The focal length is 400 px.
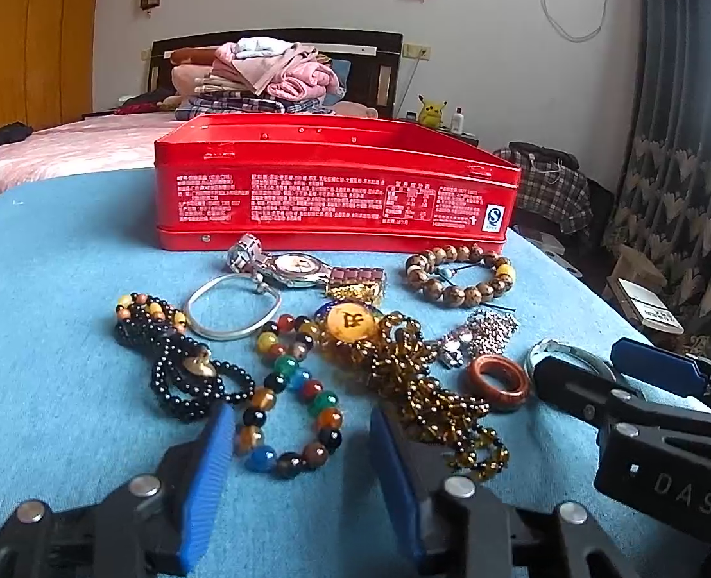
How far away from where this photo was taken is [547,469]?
116 millimetres

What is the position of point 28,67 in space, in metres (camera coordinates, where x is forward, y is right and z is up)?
(1.981, -2.531, 1.907)

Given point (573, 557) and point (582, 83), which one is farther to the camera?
point (582, 83)

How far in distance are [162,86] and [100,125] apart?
148.1 cm

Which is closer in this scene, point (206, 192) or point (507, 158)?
point (206, 192)

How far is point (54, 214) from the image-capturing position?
265 millimetres

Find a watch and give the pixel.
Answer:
(294, 269)

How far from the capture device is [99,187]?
343 mm

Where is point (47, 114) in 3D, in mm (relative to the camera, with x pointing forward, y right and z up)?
(2361, -2536, 1583)

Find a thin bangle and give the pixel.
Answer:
[231,308]

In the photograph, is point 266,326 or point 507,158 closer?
point 266,326

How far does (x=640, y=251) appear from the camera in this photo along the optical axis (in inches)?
60.25

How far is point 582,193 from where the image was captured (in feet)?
6.303

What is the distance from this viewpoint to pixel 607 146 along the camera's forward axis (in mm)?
1987

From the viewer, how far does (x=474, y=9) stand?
1.867 m

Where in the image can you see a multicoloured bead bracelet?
(292, 403)

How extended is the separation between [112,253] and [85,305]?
2.42 inches

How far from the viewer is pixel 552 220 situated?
201.9cm

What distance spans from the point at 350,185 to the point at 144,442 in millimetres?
177

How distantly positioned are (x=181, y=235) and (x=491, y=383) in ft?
0.607

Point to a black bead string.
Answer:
(187, 365)
